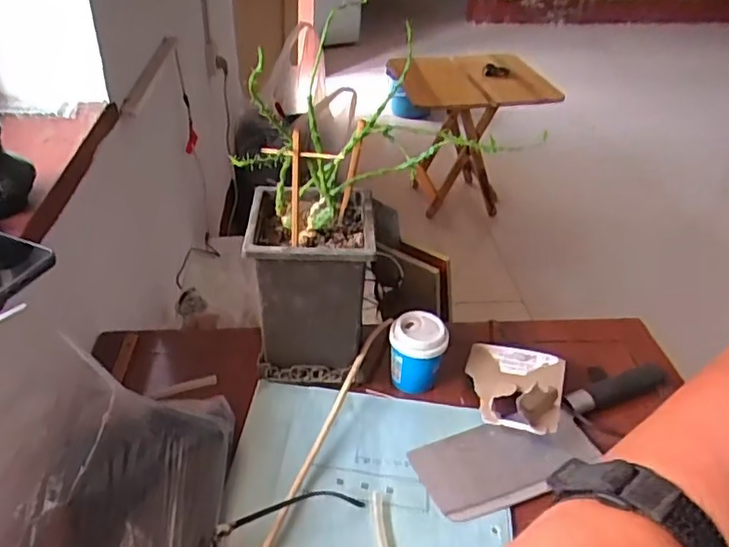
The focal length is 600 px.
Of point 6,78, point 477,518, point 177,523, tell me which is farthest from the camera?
point 6,78

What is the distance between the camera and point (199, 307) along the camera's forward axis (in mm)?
1042

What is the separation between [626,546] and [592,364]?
1.608 feet

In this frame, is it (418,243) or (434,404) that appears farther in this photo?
(418,243)

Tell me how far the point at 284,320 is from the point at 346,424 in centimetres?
12.3

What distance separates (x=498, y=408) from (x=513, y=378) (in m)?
0.03

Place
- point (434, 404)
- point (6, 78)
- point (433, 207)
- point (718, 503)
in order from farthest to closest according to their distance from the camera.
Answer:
point (433, 207), point (6, 78), point (434, 404), point (718, 503)

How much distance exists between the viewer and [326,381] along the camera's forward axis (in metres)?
0.64

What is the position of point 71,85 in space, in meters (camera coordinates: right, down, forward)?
(-0.483, -0.309, 0.951)

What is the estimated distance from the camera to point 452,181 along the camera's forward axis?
2013 mm

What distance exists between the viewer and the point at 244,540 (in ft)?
1.65

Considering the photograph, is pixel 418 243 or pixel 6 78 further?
pixel 418 243

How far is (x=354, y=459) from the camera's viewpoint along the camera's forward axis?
0.57 meters

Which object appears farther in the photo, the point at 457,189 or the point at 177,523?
the point at 457,189

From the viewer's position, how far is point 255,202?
0.61 meters

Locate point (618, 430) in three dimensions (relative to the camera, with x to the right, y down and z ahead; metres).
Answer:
(0.252, 0.157, 0.623)

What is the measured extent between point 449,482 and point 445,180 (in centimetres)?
152.8

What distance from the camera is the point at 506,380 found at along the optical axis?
63.1 centimetres

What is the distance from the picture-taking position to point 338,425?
0.61 meters

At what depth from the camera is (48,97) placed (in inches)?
38.68

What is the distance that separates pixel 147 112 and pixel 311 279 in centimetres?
86.7

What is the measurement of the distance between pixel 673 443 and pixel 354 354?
0.39m

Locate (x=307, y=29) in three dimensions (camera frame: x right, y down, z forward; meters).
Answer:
(-0.218, -0.928, 2.279)
